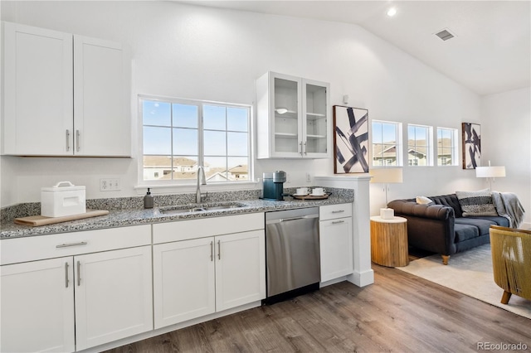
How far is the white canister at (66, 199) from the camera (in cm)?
180.3
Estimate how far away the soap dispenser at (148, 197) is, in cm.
236.3
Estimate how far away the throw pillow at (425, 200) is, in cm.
375.6
